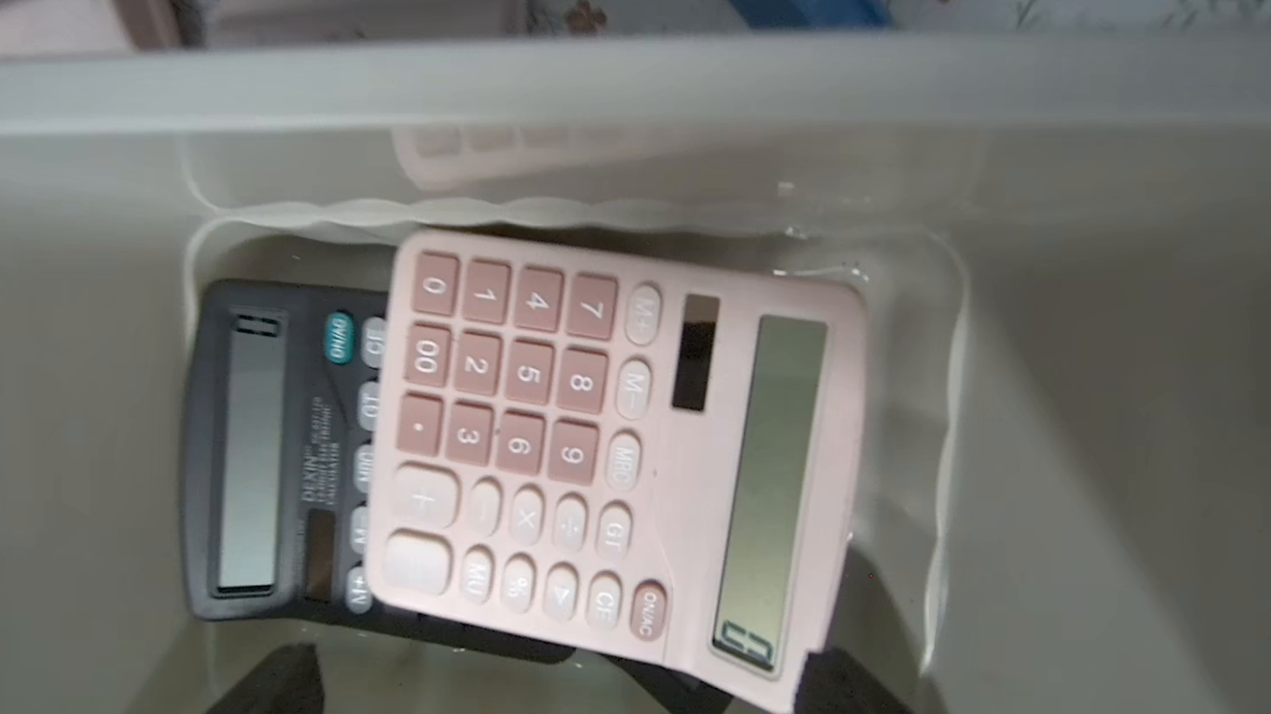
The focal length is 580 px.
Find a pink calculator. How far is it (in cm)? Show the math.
Pixel: (627, 408)
Edges: (375, 439), (851, 504)
Span in pixels = √((851 - 375)² + (504 - 439)²) = 480 px
True span ≈ 14.1 cm
Distance = focal length × true span / span in pixels = 580 × 14.1 / 480 = 17.0 cm
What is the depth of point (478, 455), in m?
0.184
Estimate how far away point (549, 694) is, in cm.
24.1
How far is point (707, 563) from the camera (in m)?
0.167
